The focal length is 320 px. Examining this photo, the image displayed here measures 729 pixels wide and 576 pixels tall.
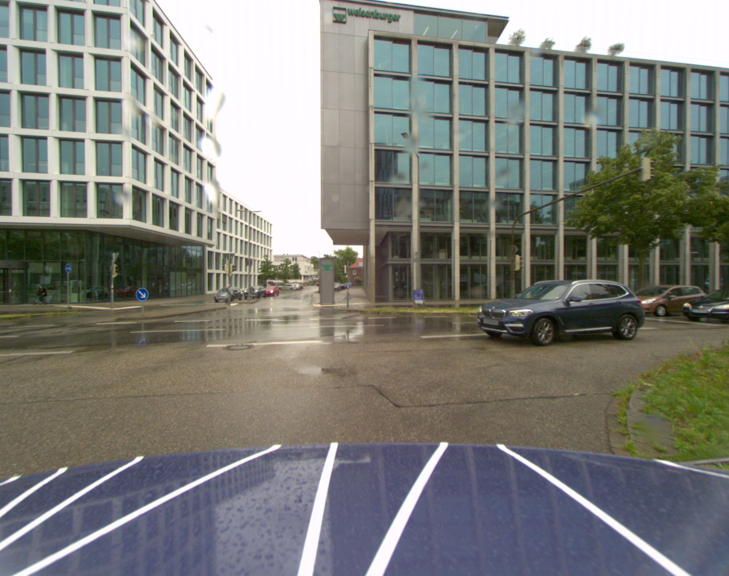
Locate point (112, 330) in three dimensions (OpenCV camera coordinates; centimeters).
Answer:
(-960, 160, 1146)

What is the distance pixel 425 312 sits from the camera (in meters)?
20.0

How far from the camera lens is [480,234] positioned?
34.5m

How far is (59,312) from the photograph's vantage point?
67.7 ft

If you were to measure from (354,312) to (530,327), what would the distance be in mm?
13524

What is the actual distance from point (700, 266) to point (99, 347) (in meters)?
56.0

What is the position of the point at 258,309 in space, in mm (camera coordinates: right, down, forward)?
(-7491, 1468, 21945)

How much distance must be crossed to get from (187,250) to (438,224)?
32852 mm

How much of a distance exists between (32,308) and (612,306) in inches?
1327

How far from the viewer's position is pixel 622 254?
36429 millimetres

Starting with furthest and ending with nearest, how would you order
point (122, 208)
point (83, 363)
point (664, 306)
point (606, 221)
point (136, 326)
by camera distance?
1. point (122, 208)
2. point (606, 221)
3. point (664, 306)
4. point (136, 326)
5. point (83, 363)

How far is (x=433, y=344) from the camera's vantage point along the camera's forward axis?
962cm

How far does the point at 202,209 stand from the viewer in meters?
36.6

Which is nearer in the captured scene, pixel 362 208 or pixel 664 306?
pixel 664 306

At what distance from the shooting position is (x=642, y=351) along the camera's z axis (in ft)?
30.3

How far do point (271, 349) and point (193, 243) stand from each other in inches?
1377

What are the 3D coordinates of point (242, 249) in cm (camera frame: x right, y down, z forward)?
(-2496, -769, 6329)

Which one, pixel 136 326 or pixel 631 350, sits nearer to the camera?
pixel 631 350

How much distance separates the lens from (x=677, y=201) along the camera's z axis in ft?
65.9

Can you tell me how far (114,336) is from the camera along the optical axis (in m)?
9.84

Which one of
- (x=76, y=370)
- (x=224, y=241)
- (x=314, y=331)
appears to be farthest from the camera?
(x=224, y=241)

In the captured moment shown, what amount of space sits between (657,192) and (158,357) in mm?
26509

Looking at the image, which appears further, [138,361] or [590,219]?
[590,219]
